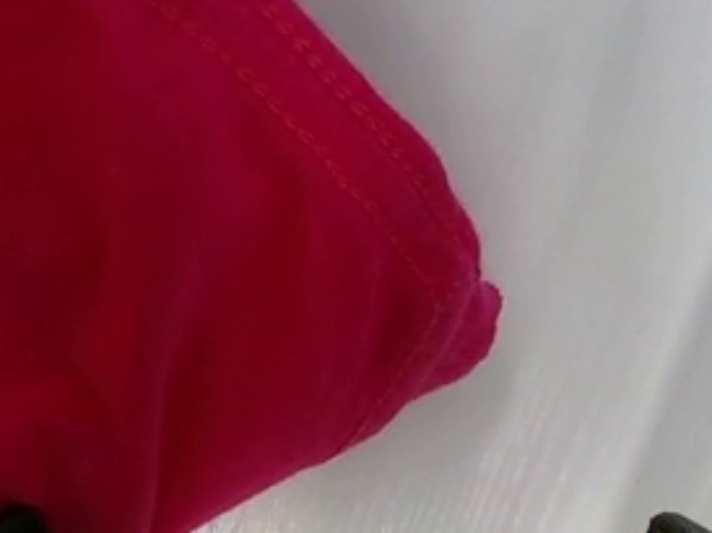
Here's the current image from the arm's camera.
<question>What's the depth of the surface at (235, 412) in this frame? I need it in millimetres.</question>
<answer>approx. 137 mm</answer>
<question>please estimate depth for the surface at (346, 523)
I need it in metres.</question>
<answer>approx. 0.174 m</answer>
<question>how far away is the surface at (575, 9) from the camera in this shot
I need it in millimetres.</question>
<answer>approx. 168 mm</answer>
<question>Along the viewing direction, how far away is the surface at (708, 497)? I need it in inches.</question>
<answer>approx. 7.9 in</answer>
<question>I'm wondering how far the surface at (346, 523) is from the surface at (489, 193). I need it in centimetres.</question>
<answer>approx. 6.1 cm</answer>
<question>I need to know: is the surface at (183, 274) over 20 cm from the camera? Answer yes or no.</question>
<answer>no</answer>
